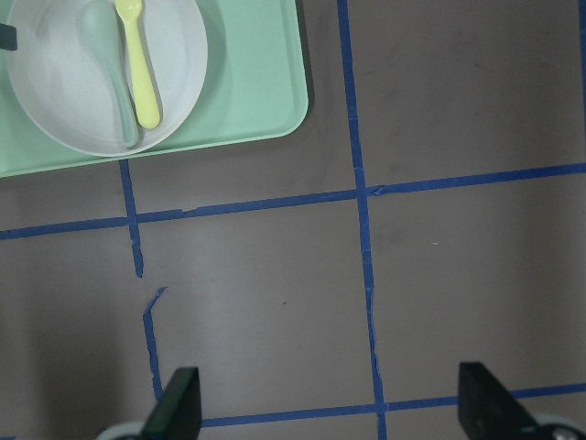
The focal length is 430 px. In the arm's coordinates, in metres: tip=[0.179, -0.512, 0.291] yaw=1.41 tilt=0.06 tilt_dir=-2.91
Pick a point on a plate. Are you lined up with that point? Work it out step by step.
Plate: pixel (61, 87)
Where the gripper would land: (315, 261)
Gap right in the image ≈ -0.256 m
Gap up in the image ≈ 0.188 m
Image right, in the arm's axes = (cos(yaw), sin(yaw)) = (cos(1.41), sin(1.41)) = (0.160, 0.987)
Image up, in the arm's axes = (-sin(yaw), cos(yaw)) = (-0.987, 0.160)
Move = gap right × image right + gap up × image up = -0.256 × (0.160, 0.987) + 0.188 × (-0.987, 0.160) = (-0.227, -0.223) m
Target = tip + move = (0.179, -0.512) + (-0.227, -0.223) = (-0.048, -0.735) m
Length of the move = √((-0.227)² + (-0.223)²) = 0.318 m
Lined up (within 0.02 m)? 0.318 ≥ 0.02, so no
